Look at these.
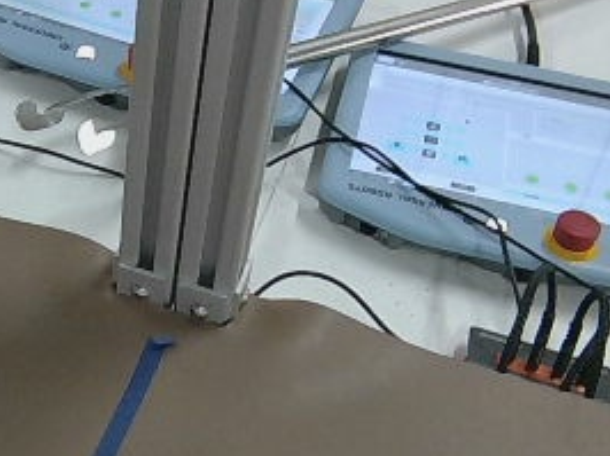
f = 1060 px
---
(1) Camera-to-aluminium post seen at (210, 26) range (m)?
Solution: 0.428 m.
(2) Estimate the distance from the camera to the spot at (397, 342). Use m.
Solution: 0.561 m.
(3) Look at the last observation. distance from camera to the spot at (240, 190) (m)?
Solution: 0.487 m.
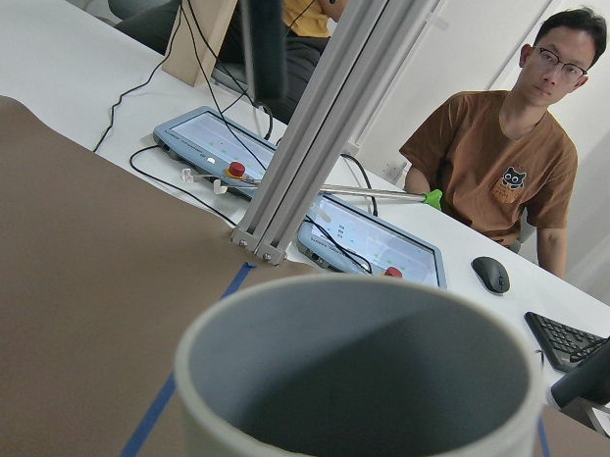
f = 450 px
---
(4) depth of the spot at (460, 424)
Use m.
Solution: 0.128 m.
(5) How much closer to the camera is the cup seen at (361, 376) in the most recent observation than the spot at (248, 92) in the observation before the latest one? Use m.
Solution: 0.298 m.
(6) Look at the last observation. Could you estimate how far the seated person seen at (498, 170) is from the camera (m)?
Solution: 1.446 m.
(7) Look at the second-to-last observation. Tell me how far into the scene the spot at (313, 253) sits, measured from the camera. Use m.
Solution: 0.740 m.
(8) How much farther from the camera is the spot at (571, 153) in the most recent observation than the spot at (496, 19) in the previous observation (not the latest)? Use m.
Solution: 0.425 m.
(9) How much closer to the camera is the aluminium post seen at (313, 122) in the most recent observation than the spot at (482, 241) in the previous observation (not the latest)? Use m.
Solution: 0.280 m.
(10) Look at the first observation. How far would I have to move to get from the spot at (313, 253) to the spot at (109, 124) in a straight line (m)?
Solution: 0.193 m.
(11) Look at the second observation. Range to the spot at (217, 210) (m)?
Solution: 0.774 m.
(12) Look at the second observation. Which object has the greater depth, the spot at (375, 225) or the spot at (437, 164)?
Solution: The spot at (437, 164).
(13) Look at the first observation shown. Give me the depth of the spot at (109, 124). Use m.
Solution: 0.802 m.
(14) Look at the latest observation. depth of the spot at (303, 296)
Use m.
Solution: 0.142 m.
